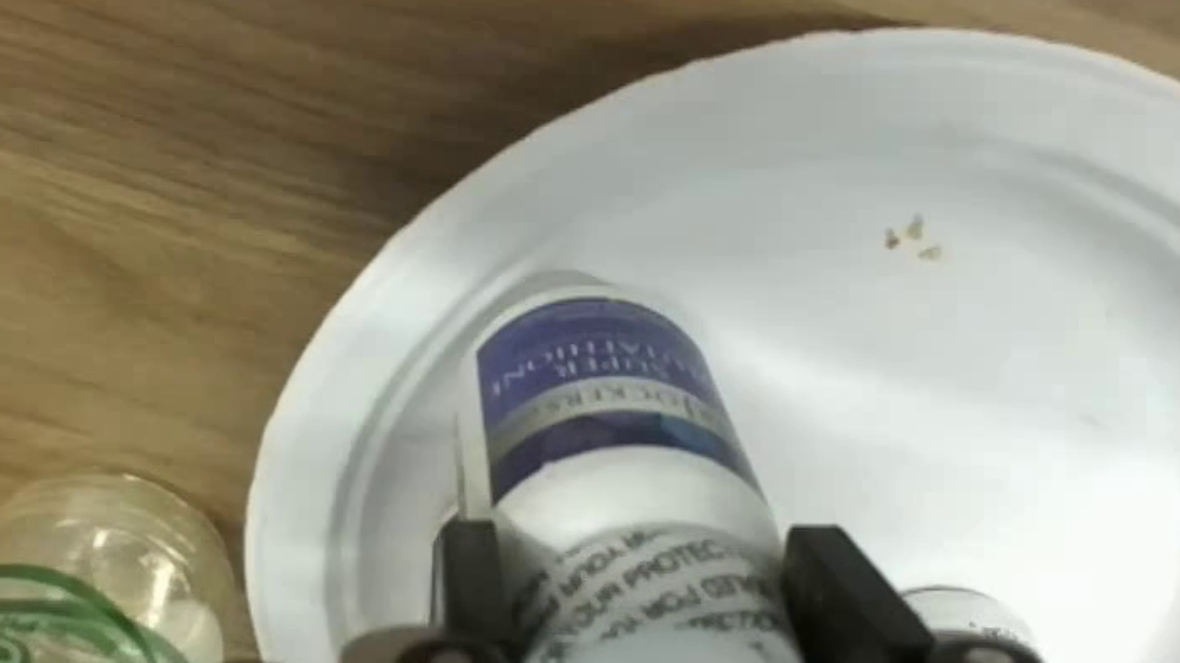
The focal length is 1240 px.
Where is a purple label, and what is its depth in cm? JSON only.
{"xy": [593, 371], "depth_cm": 19.2}
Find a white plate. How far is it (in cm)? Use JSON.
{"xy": [1081, 393], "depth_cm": 23.4}
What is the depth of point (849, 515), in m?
0.253
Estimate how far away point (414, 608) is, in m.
0.262
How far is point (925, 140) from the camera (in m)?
0.196
